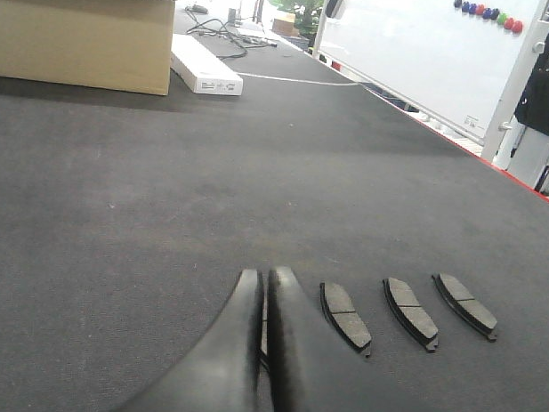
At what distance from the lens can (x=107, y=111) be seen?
936mm

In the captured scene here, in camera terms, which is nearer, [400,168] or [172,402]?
[172,402]

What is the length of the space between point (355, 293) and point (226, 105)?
72.1 centimetres

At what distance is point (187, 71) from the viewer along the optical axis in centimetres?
121.2

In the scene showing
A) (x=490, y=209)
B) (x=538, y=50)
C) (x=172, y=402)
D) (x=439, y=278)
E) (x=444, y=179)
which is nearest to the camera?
(x=172, y=402)

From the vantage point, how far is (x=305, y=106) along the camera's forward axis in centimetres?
127.0

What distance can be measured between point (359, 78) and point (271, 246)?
1328 mm

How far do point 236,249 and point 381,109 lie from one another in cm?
96.6

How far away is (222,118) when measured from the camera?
3.392 feet

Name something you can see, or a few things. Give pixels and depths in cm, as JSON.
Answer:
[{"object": "whiteboard", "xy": [420, 55], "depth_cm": 141.8}]

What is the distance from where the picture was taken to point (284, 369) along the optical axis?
0.09m

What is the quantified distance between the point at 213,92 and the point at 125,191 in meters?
0.60

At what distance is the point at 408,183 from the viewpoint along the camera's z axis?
90.5cm

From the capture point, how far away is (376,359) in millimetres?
471

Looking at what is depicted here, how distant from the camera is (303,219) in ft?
2.26

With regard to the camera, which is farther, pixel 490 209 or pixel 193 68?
pixel 193 68

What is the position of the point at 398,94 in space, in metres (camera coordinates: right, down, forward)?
(0.427, -0.385, 1.513)

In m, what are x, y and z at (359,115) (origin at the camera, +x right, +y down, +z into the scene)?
(0.252, -0.269, 1.291)
